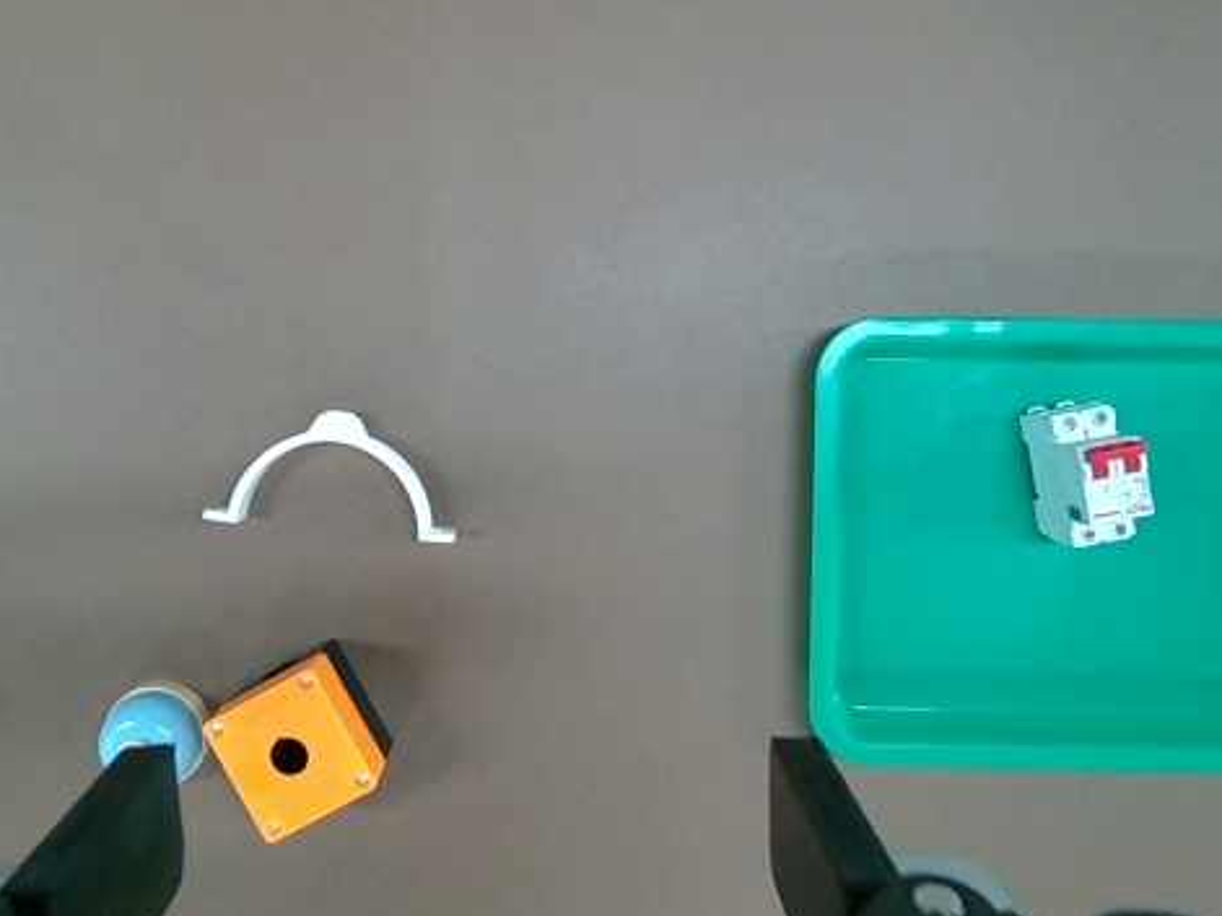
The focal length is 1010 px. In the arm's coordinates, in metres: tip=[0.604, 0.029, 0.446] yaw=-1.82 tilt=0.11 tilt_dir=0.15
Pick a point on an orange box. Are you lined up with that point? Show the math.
Orange box: at (302, 740)
Spot straight below the gripper: (547, 479)
Error right in the picture ≈ -0.136 m
Error up in the picture ≈ -0.139 m
Picture right, in the arm's axes = (cos(yaw), sin(yaw)) = (cos(-1.82), sin(-1.82)) = (-0.247, -0.969)
Picture up, in the arm's axes = (-sin(yaw), cos(yaw)) = (0.969, -0.247)
Move = error right * picture right + error up * picture up = -0.136 * (-0.247, -0.969) + (-0.139) * (0.969, -0.247) = (-0.101, 0.166) m
Target = tip + move = (0.604, 0.029) + (-0.101, 0.166) = (0.503, 0.195) m
Length of the move = sqrt((-0.101)^2 + 0.166^2) = 0.194 m
Lined up (within 0.02 m)? 0.194 >= 0.02, so no
